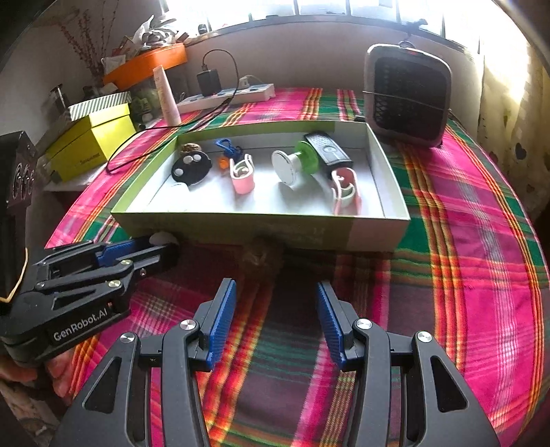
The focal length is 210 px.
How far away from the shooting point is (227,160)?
0.22m

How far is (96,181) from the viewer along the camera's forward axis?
0.30m

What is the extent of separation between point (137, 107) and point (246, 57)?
0.37 m

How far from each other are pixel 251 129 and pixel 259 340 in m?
0.21

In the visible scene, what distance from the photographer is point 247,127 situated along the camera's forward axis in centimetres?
22.5

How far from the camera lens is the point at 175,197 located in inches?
7.74

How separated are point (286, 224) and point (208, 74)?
1.536ft

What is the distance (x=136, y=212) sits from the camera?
0.15 m

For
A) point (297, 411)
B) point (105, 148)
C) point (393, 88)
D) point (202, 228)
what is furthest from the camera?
point (105, 148)

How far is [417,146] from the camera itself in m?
0.22

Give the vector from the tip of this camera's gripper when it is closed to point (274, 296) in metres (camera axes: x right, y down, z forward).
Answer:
(-0.001, 0.006, 0.001)

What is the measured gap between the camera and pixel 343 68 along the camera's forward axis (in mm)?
422

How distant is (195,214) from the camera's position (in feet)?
0.44

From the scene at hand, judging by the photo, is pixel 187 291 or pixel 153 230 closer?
pixel 187 291

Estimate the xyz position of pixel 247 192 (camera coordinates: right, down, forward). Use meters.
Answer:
(-0.024, -0.035, 0.194)

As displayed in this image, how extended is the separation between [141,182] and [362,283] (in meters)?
0.23

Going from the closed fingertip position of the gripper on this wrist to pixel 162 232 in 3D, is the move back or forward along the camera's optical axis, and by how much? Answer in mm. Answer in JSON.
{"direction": "forward", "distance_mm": 27}

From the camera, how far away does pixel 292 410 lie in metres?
0.08

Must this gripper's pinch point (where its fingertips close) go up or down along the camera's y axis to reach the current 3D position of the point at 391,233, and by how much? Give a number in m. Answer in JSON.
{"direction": "up", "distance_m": 0.035}

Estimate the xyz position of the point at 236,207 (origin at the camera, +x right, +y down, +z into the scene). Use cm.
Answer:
(-3.2, -2.0, 18.4)

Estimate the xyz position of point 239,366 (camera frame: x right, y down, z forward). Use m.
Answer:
(-0.020, 0.079, 0.104)

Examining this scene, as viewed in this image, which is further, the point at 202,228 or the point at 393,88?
the point at 393,88

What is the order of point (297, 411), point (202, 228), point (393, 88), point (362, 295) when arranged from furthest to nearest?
point (393, 88), point (202, 228), point (362, 295), point (297, 411)

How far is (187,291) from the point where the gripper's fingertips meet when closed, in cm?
6.4

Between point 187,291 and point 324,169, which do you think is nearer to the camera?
point 187,291

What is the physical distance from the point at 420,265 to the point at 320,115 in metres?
0.28

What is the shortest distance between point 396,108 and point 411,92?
3.2 centimetres
